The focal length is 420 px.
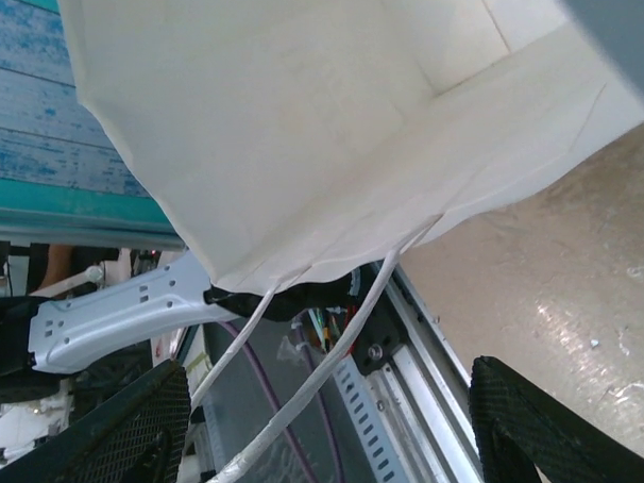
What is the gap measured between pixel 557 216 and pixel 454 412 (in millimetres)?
168

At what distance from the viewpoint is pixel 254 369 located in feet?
1.960

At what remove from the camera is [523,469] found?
81 mm

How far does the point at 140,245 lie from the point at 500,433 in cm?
67.0

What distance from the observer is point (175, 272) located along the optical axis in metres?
0.369

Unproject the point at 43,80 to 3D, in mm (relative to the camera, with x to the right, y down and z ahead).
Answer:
(-322, -186, 473)

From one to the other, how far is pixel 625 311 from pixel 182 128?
26.9 centimetres

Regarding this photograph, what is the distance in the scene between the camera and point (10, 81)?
0.455 m

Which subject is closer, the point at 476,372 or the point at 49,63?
the point at 476,372

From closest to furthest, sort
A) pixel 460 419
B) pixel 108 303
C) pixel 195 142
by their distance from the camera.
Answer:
pixel 195 142
pixel 460 419
pixel 108 303

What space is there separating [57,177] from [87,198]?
53mm

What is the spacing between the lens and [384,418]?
0.388 m

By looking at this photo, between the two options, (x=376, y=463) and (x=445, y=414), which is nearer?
(x=445, y=414)

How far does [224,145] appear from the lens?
0.767 feet

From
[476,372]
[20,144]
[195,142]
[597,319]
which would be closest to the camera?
[476,372]

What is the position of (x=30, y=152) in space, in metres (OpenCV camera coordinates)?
(-0.366, -0.111, 0.516)

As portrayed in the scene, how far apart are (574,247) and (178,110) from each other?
252 mm

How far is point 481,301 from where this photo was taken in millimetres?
315

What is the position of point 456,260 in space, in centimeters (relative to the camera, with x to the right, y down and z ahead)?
(10.9, 1.5, 33.7)

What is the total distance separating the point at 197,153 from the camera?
0.737ft

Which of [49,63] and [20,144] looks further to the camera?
[20,144]

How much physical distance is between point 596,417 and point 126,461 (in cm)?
26.9

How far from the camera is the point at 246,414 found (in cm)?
61.3
